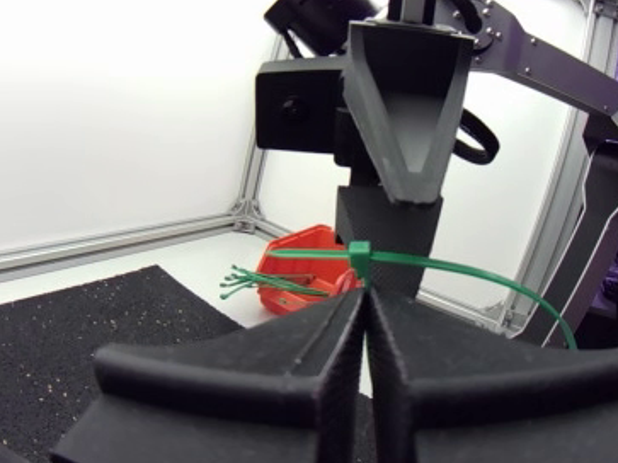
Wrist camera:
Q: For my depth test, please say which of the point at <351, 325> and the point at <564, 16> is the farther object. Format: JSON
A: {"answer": "point at <564, 16>"}
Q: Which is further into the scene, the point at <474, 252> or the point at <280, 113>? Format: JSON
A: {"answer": "point at <474, 252>"}
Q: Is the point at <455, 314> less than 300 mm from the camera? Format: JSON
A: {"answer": false}
